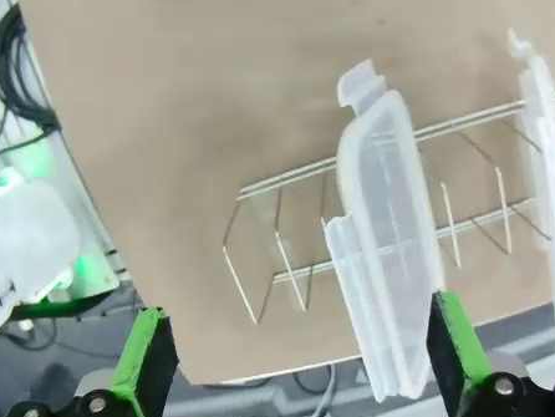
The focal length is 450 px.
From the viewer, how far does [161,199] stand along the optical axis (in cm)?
39.7

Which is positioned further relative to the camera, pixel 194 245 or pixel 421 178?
pixel 194 245

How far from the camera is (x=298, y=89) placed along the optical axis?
352 mm

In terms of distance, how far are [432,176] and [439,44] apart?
111 mm

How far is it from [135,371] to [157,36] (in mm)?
308

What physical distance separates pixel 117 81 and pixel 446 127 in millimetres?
279

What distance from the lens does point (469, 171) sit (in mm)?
362

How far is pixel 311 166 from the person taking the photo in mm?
372

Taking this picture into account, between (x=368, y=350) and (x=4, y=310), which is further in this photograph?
(x=4, y=310)

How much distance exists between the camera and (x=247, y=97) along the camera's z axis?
0.358 metres

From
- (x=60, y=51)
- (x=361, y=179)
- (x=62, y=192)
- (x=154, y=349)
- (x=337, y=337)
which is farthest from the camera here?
(x=62, y=192)

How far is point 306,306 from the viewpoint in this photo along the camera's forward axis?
0.423 metres

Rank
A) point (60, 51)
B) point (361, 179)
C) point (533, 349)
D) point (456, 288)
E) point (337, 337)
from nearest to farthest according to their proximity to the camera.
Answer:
1. point (361, 179)
2. point (60, 51)
3. point (456, 288)
4. point (337, 337)
5. point (533, 349)

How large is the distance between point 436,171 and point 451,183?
1.8 centimetres

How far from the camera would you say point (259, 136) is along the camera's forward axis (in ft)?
1.210

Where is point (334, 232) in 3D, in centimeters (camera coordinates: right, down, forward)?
(2.6, 1.1, 21.0)

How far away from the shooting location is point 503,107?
0.339m

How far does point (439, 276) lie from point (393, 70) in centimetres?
18.3

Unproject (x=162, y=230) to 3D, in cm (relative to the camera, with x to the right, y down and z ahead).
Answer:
(-10.6, 2.1, 40.9)

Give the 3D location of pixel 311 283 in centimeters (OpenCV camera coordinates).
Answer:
(3.1, 6.9, 41.3)

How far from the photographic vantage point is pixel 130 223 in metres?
0.409

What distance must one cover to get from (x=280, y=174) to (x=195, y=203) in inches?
3.15

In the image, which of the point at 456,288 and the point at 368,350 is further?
the point at 456,288
